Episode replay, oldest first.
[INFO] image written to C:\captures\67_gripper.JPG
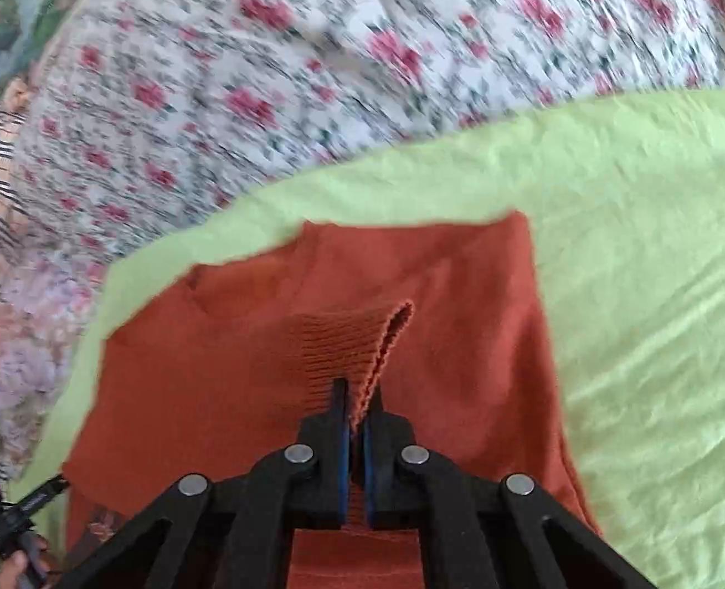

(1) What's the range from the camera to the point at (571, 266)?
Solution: About 18.3 centimeters.
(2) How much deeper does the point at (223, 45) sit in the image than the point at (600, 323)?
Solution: About 6.5 centimeters.
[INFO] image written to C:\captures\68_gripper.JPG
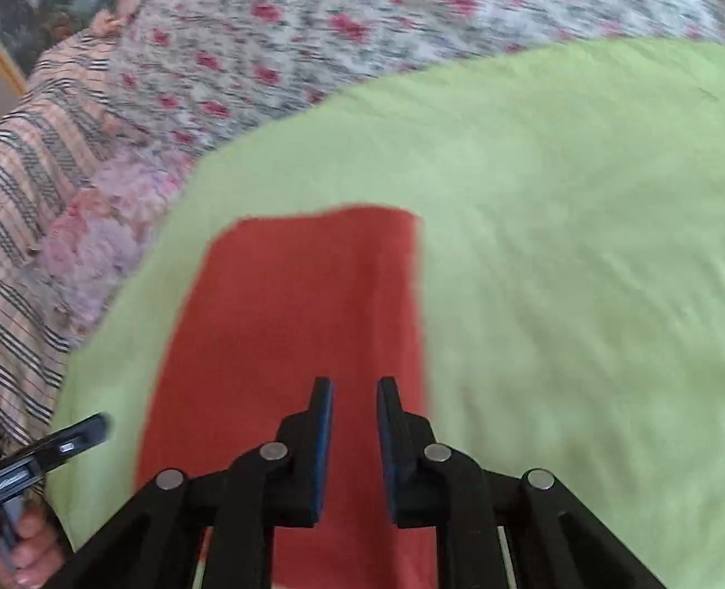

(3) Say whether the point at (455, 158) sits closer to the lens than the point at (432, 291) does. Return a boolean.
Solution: False
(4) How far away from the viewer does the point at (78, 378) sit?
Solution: About 42.9 centimeters.
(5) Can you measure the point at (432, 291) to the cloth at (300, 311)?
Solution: About 9.3 centimeters.
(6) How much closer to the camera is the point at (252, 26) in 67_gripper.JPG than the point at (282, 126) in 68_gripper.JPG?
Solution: 24.8 centimeters.
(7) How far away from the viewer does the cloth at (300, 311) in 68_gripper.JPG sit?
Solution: About 23.2 centimeters.
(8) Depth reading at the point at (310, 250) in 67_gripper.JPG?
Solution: About 25.5 centimeters.
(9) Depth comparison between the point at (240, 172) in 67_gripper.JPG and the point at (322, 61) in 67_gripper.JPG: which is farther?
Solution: The point at (240, 172) in 67_gripper.JPG.
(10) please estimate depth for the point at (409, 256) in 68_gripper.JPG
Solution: About 21.8 centimeters.
